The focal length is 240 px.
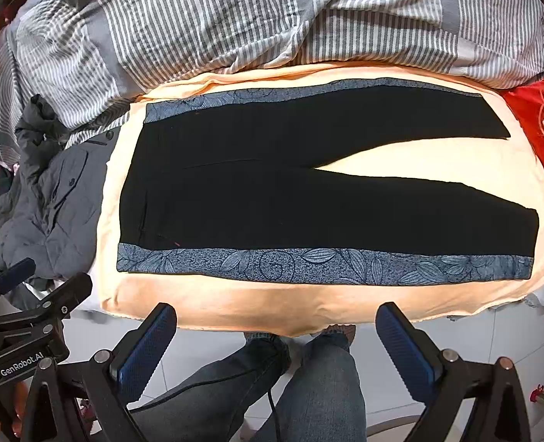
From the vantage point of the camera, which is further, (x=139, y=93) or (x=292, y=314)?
(x=139, y=93)

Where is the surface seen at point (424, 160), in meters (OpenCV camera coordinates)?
(0.261, -0.109, 0.337)

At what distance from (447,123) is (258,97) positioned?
38.1 cm

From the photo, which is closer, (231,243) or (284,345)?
(231,243)

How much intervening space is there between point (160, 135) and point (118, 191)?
13.8 cm

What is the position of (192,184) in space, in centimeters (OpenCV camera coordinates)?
(-13.1, -6.2, 37.4)

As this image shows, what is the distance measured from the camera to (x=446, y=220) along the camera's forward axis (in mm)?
301

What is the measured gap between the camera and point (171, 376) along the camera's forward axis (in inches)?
31.20

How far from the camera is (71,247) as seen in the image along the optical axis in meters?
0.396

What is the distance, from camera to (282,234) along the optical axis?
338mm

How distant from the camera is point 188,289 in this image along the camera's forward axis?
36.2cm

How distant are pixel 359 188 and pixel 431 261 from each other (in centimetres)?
15.9

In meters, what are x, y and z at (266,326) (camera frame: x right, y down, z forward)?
(-0.009, 0.177, 0.372)

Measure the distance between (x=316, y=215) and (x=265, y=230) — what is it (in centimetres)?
7.6

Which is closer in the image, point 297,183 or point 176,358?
point 297,183

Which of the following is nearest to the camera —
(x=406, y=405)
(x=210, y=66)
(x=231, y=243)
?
(x=231, y=243)

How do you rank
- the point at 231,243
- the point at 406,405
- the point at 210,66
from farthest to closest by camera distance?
the point at 406,405, the point at 210,66, the point at 231,243

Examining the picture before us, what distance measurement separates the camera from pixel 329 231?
1.088 ft

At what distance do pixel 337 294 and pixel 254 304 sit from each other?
13.1 cm

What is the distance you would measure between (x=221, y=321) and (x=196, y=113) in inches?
15.48

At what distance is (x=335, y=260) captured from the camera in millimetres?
325

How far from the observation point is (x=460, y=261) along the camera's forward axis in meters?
0.284

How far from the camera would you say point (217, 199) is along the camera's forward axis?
14.18 inches
